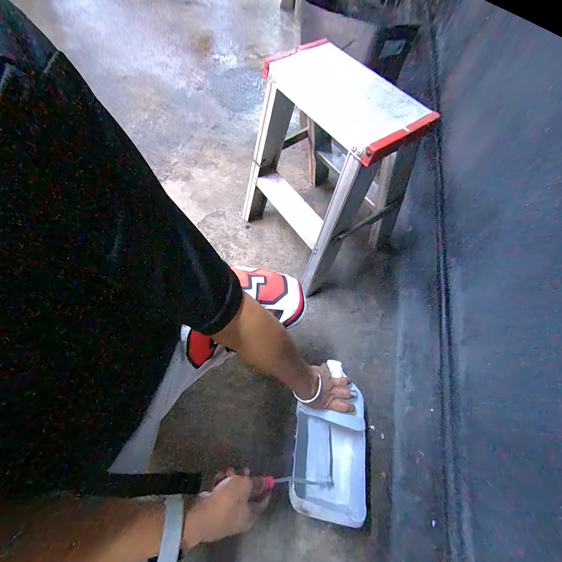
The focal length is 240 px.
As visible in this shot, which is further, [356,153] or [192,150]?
[192,150]

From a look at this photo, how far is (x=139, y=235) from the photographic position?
9.99 inches

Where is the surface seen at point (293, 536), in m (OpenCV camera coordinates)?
(0.027, 0.543, 0.516)

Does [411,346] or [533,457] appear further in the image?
[411,346]

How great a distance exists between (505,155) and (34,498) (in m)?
0.895

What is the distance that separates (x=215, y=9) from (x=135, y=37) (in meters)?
0.637

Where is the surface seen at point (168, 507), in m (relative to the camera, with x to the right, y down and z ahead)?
(-0.138, 0.277, 0.297)

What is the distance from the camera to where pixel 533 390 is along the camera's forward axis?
472 millimetres

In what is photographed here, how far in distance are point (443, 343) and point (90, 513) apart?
715 millimetres

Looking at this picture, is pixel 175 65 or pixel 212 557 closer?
pixel 212 557

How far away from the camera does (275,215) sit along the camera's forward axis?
907 millimetres

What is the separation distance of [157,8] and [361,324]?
77.27 inches

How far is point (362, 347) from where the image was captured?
70.3 centimetres

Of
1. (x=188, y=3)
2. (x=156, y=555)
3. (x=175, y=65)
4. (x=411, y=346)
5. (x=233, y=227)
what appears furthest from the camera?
(x=188, y=3)

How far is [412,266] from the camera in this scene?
0.708 meters

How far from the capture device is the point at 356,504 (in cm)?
50.5

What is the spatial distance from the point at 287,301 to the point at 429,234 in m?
0.509

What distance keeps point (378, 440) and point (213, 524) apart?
0.444 meters

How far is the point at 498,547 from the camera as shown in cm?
41.2

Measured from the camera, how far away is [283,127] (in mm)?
589

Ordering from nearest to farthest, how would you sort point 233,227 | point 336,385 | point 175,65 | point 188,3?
point 336,385 < point 233,227 < point 175,65 < point 188,3

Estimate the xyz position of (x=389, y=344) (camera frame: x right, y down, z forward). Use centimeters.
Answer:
(31.0, 18.0, 69.2)

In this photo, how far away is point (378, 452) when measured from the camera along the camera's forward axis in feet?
1.912
